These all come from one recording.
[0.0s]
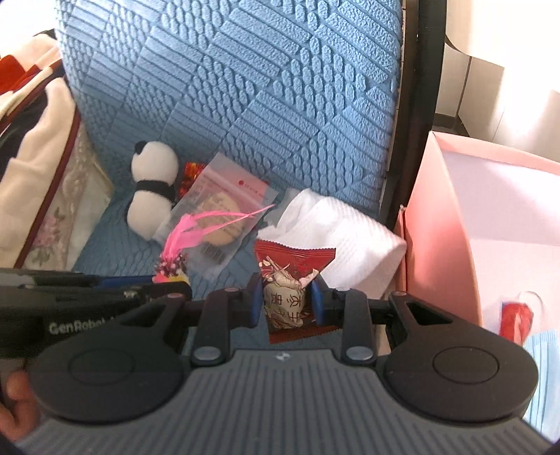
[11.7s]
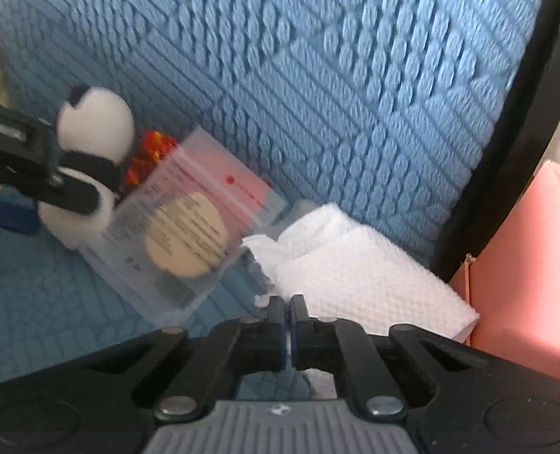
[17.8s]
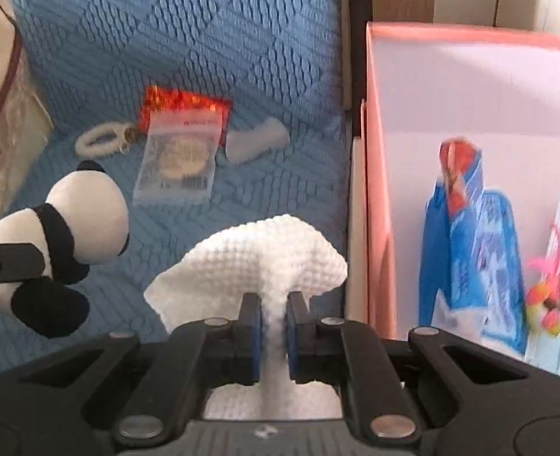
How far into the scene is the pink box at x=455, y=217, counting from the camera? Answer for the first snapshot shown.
11.6 cm
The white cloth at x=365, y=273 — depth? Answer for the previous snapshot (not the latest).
19.1 cm
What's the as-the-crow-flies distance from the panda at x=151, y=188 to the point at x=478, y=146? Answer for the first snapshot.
30.4 cm
